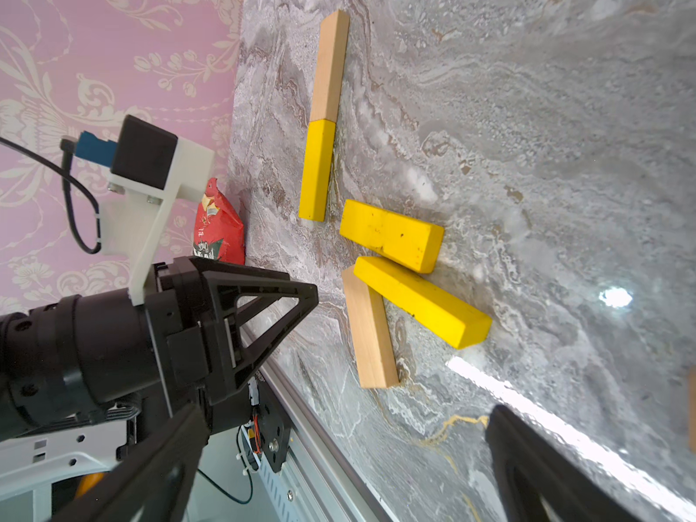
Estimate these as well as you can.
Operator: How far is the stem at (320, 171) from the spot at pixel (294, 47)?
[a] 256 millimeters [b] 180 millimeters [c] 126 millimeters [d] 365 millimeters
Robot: b
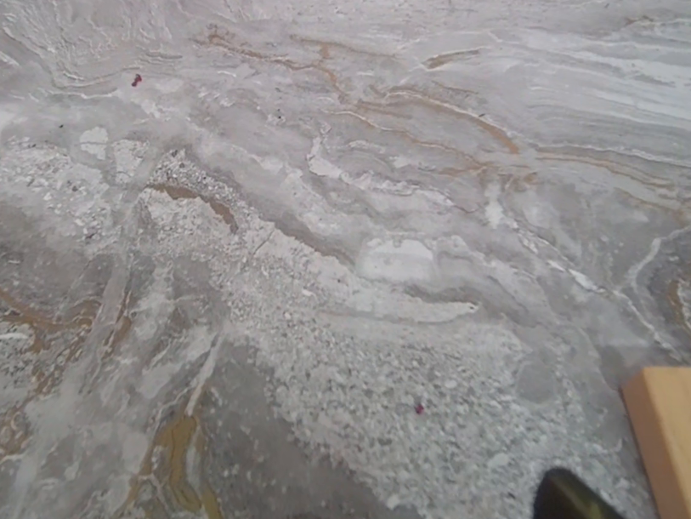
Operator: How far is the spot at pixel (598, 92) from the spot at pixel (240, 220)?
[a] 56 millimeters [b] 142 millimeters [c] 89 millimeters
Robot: b
